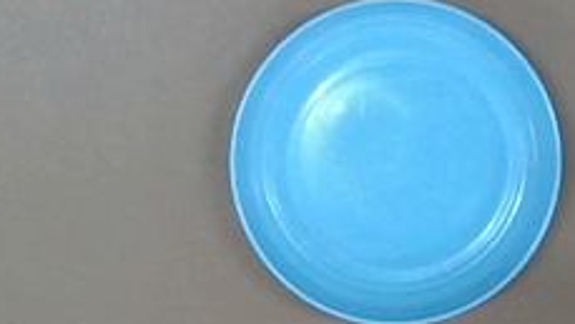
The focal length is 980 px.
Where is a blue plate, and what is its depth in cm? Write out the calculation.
Position in the image: (397, 139)
Edges: (232, 162), (561, 162)
Size in the image = 561 − 232 = 329 px
Real size ≈ 19.9 cm
Distance = focal length × real size ÷ size in the image = 980 × 19.9 ÷ 329 = 59.3 cm
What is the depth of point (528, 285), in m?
0.62
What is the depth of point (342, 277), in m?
0.61
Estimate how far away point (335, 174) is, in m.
0.61
